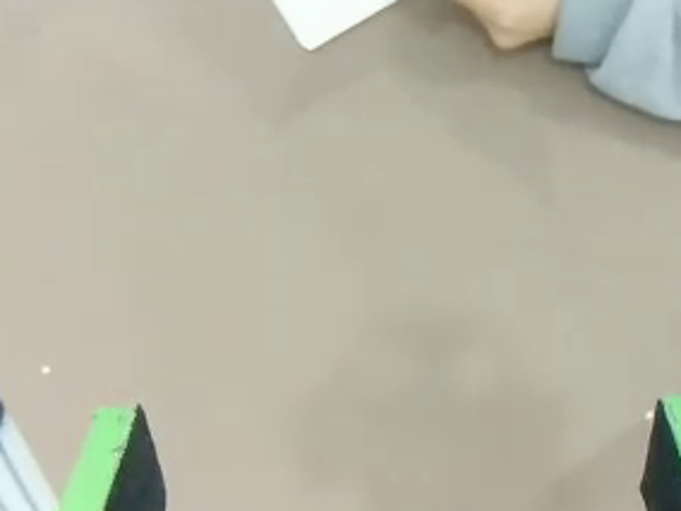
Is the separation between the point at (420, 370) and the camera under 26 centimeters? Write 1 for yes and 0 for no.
0

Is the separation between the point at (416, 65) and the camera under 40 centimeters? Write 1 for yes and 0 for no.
0

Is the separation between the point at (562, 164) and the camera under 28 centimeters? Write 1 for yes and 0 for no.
0

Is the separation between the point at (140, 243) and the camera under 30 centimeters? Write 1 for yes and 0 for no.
0

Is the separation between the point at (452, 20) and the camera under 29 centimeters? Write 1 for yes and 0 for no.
0

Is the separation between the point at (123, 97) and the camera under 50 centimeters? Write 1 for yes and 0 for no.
0

